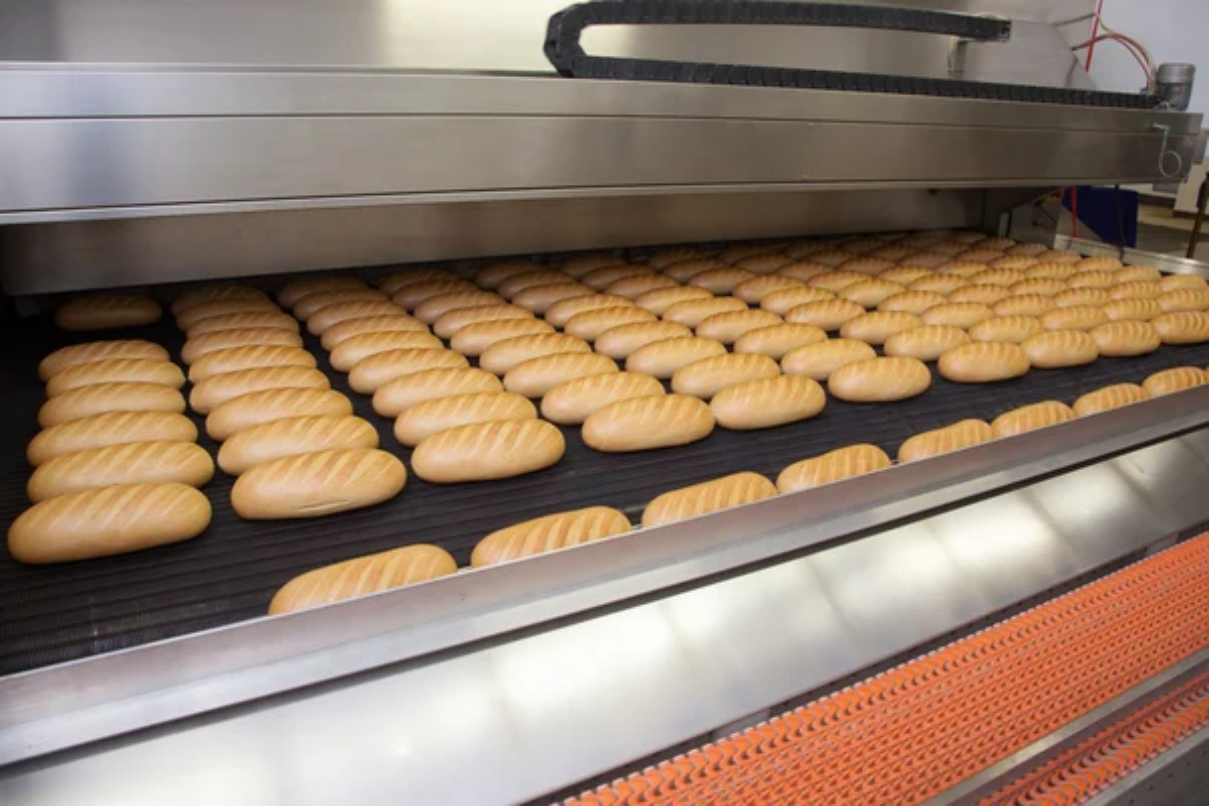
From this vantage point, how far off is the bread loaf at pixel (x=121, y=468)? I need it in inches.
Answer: Roughly 54 in from the viewpoint.
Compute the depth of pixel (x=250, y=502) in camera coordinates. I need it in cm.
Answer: Maybe 133 cm.
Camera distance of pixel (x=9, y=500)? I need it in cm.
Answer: It's 135 cm away.
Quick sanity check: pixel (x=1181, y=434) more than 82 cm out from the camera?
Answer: yes
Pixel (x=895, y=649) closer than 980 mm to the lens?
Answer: no
